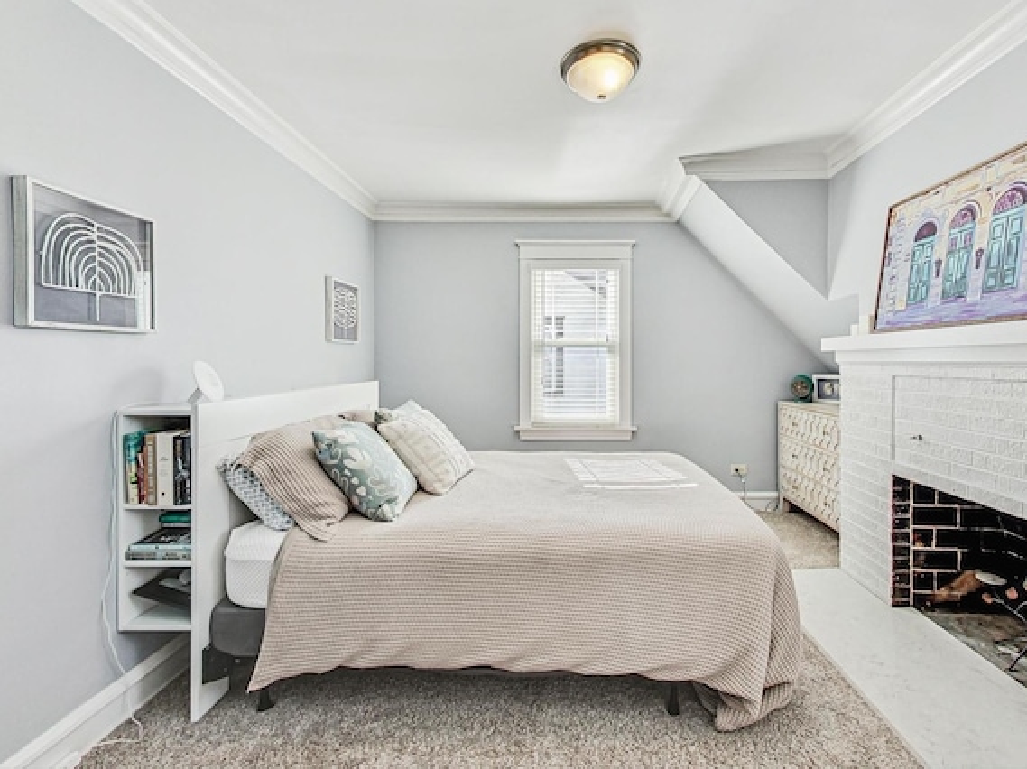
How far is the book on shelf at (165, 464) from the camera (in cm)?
192.0
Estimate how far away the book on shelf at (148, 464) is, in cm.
192.6
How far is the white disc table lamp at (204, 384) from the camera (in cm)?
214.5
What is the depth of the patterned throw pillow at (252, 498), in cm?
203.7
